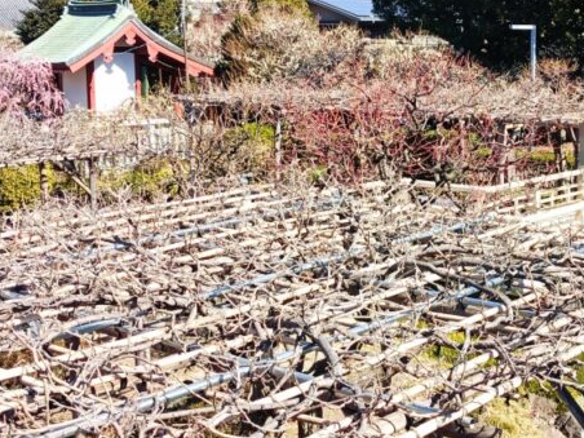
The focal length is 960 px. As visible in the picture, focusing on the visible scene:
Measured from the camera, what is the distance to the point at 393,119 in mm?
17410

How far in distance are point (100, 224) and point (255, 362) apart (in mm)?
3729

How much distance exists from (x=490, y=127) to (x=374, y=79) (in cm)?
331

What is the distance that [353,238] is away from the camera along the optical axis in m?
7.73

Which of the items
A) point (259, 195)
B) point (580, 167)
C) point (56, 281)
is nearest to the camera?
point (56, 281)

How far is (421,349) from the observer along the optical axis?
6337 millimetres

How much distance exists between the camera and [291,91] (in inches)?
799

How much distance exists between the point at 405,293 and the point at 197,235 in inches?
83.0

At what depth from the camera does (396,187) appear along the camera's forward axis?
975cm

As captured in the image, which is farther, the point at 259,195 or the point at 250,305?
the point at 259,195

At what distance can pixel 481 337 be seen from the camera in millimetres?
5880

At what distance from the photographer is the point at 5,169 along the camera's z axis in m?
18.1

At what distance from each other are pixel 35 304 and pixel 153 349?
85 centimetres

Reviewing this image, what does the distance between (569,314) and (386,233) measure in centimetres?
219

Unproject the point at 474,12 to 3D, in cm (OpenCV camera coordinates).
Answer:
(477, -541, 2467)

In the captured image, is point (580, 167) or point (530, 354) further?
point (580, 167)

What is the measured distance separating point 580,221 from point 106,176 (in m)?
11.8

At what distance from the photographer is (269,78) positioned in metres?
24.7

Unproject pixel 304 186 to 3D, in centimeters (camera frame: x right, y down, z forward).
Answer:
(13, -32, 969)

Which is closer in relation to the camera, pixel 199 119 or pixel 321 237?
pixel 321 237

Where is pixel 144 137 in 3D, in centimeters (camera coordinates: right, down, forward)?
(-283, -158, 1909)

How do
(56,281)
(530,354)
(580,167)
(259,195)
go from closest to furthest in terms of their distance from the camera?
(530,354)
(56,281)
(259,195)
(580,167)

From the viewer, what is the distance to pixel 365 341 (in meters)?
6.04
